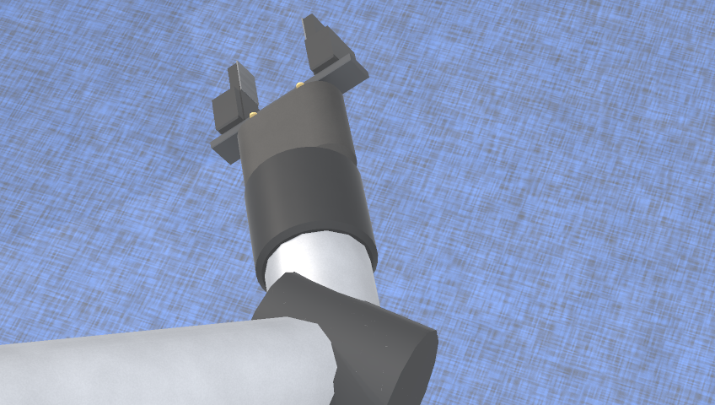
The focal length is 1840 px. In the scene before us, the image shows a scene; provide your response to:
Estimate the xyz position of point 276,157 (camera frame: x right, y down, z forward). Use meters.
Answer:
(-0.044, -0.025, 1.003)

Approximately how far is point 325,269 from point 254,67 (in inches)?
67.57

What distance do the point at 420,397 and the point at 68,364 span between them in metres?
0.221

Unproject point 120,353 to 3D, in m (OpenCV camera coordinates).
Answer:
(-0.106, 0.067, 0.824)

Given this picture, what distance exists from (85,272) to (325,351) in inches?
61.65

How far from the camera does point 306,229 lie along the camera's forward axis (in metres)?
0.963

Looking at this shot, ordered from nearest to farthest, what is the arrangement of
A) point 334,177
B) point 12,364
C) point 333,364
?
point 12,364 < point 333,364 < point 334,177

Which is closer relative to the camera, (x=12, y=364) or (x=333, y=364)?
(x=12, y=364)

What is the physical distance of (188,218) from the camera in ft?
8.131

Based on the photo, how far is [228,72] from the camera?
111.6 cm

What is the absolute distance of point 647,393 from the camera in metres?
2.312

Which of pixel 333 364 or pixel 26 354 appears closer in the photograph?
pixel 26 354

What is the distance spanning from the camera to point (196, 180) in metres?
2.518

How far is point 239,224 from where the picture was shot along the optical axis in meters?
2.473

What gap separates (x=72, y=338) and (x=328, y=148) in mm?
239

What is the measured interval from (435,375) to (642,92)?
1.845ft

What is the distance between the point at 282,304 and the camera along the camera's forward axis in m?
0.915

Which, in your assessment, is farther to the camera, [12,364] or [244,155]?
[244,155]

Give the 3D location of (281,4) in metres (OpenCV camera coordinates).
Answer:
(-0.113, -0.292, 2.717)

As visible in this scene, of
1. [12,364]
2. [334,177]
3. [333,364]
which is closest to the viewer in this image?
[12,364]

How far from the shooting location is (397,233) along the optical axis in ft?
8.083

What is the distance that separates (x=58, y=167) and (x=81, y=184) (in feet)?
0.147

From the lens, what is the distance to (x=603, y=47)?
266.5 centimetres
